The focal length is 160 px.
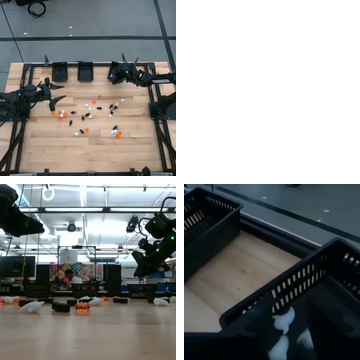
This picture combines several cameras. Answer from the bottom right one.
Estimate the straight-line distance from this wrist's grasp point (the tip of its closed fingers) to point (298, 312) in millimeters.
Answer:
89

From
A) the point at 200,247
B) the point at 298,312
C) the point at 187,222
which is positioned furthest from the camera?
the point at 187,222

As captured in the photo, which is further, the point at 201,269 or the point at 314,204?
the point at 314,204

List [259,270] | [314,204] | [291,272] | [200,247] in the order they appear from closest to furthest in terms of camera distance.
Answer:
[291,272] < [200,247] < [259,270] < [314,204]

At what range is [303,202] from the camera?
1.403 meters

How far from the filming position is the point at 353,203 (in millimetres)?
1350

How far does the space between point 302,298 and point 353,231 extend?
3.807 feet

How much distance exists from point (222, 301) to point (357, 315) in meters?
0.167

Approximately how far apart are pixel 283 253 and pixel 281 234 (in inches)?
1.15

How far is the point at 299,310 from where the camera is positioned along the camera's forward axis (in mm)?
191

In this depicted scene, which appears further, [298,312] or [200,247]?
[200,247]

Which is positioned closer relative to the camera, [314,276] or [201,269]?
[314,276]

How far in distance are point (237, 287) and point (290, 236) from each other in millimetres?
108

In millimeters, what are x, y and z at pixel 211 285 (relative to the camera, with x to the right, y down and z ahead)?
(-86, 20, 225)

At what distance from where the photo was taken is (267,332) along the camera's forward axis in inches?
3.33

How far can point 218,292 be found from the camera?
0.218 meters

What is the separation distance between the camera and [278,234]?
0.245 metres

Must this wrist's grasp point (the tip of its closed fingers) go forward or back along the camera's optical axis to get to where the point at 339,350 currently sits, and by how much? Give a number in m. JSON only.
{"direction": "back", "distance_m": 0.048}

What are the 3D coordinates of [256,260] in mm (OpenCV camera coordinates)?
(-23, -18, 245)

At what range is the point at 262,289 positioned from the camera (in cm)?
15.3

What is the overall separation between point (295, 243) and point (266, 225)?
0.058m

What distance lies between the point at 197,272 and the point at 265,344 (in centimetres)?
19.6

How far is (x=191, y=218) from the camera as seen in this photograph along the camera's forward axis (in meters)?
0.286

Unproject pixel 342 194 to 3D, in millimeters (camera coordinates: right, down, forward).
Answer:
(640, -697, 1430)

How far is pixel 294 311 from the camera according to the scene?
191mm

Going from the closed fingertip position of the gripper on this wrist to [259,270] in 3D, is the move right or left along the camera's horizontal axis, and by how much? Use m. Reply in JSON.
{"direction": "left", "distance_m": 0.029}

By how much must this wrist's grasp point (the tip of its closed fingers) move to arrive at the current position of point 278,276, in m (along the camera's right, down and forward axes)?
(-0.005, -0.014, 0.051)
